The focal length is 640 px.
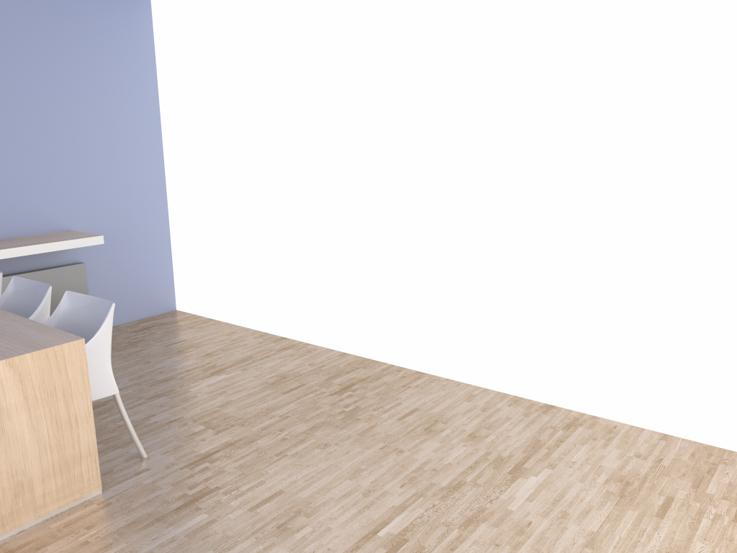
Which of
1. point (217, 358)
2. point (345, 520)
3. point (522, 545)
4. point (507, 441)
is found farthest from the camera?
point (217, 358)

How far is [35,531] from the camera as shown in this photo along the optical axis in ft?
8.40

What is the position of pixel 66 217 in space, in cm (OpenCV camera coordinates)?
(-233, -45, 492)

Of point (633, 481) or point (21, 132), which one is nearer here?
point (633, 481)

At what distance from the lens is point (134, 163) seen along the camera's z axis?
5319 mm

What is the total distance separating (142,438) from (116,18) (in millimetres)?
3445

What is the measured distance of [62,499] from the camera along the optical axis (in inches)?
106

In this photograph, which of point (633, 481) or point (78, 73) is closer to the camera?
point (633, 481)

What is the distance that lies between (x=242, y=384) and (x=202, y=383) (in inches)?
10.3

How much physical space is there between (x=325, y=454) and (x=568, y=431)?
127 centimetres

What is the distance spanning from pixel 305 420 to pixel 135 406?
1.04 m

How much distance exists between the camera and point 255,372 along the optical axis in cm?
425

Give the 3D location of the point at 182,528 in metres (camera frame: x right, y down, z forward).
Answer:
(-0.75, 1.01, 2.57)

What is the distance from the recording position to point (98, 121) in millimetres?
5023

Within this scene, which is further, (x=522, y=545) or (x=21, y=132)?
(x=21, y=132)

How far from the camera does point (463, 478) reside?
290 cm

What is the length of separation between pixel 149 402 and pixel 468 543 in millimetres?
2171

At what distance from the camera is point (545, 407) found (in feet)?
11.9

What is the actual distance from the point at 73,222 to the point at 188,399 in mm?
2027

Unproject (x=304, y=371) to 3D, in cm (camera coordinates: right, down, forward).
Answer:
(-42, 63, 424)

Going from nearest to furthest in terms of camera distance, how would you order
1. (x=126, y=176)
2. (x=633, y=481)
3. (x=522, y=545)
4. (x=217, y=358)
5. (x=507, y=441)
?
(x=522, y=545) < (x=633, y=481) < (x=507, y=441) < (x=217, y=358) < (x=126, y=176)

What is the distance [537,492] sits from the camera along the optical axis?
278 cm

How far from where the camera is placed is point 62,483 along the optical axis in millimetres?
2677
